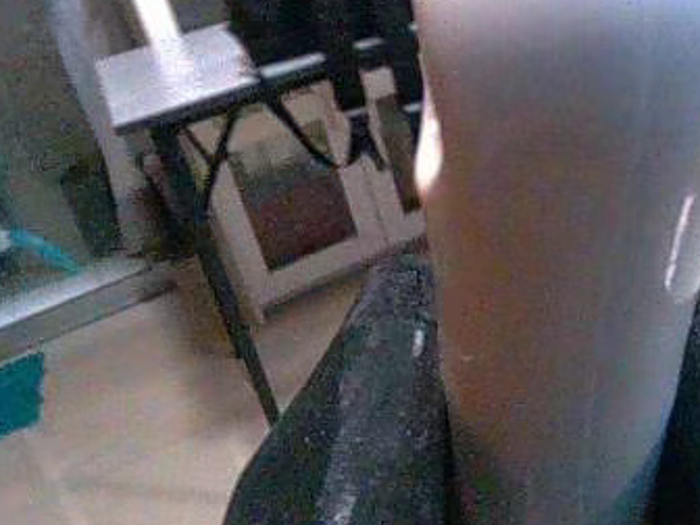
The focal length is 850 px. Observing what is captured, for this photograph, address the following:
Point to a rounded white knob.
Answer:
(594, 34)

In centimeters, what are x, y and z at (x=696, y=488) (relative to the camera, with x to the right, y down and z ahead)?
(2.7, 1.7, 6.4)

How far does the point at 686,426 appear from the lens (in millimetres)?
67

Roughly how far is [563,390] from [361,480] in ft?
0.05

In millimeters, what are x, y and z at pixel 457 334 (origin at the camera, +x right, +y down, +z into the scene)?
(8, 5, 61)

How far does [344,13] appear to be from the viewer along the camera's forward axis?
0.93m

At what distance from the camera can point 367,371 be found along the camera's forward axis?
6.7 centimetres

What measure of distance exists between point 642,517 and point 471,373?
0.02m

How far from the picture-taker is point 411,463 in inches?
2.42

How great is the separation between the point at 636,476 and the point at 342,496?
0.076 feet

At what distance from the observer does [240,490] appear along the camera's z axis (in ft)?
0.22

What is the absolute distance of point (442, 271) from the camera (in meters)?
0.06

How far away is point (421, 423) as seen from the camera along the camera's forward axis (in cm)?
6.4

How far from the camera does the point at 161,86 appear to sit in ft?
3.69
